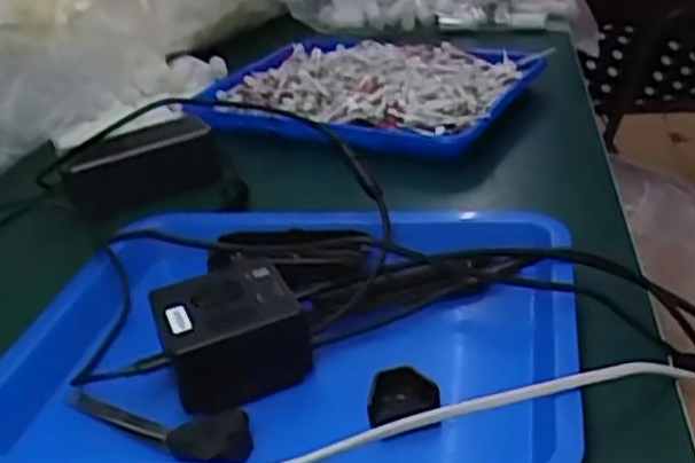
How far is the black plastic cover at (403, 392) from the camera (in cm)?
44.1
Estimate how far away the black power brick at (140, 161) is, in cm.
66.1
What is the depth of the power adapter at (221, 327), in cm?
47.0
